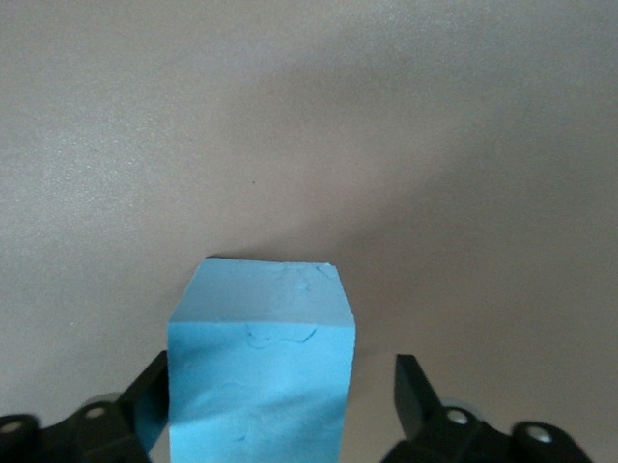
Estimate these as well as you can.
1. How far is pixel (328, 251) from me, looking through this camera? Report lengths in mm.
Around 175mm.
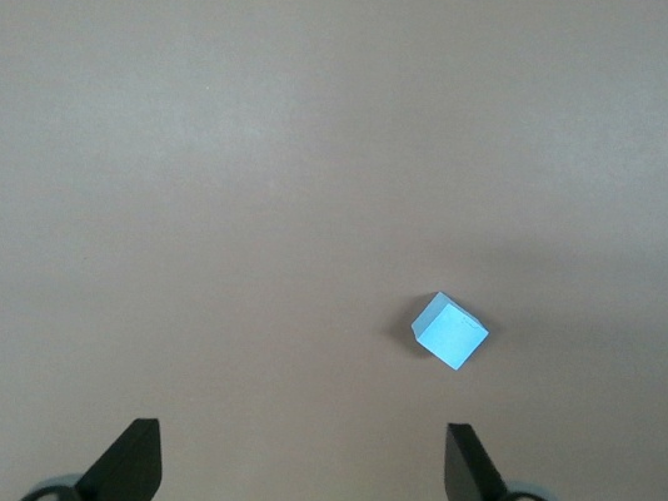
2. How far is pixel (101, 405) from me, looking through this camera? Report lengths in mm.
Around 662mm.
